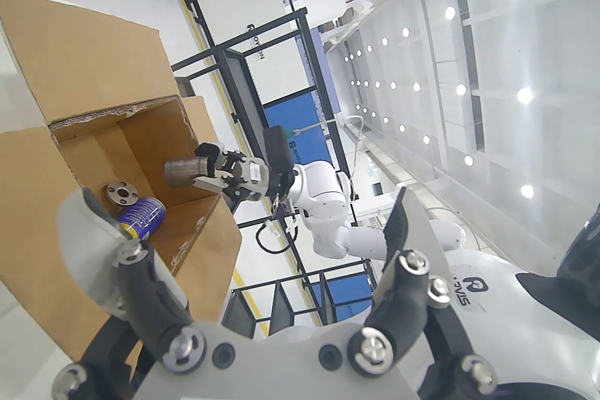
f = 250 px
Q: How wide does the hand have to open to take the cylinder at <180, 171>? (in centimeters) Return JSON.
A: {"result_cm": 4.3}
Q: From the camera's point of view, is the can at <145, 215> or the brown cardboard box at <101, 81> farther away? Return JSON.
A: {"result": "can"}
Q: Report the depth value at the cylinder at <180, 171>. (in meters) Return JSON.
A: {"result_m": 0.400}
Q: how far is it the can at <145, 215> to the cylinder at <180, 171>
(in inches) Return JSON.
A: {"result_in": 5.0}
